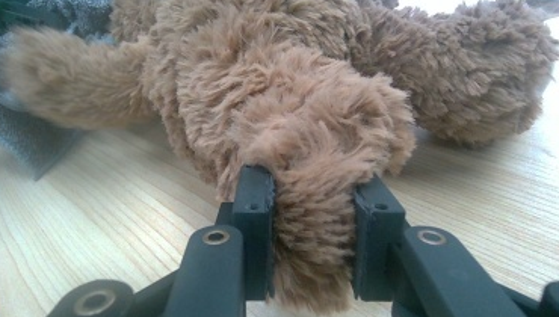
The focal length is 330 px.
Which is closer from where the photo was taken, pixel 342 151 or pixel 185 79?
pixel 342 151

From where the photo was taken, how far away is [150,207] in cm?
21.7

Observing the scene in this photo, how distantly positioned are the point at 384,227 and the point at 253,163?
3.9 centimetres

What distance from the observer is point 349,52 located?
0.557 feet

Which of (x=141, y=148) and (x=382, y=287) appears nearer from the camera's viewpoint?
(x=382, y=287)

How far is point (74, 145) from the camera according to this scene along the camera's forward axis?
30.1cm

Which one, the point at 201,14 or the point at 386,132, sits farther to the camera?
the point at 201,14

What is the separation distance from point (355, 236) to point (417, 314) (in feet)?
0.074

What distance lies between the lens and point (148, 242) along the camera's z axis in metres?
0.194

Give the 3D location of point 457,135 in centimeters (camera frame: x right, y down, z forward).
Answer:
(10.3, -1.4, 19.1)

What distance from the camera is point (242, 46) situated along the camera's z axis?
0.430 ft

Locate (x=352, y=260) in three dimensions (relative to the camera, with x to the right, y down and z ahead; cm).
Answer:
(1.9, 2.6, 8.4)

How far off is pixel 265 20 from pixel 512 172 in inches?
5.93

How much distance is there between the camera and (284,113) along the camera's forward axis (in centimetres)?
9.7

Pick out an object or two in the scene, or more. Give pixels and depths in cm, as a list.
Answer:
- furry leg (311, 212): 8.4 cm
- grey cloth (24, 127): 27.1 cm

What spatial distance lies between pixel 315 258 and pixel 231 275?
0.032m

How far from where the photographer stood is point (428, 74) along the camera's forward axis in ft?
0.564

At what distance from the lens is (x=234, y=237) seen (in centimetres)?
6.7
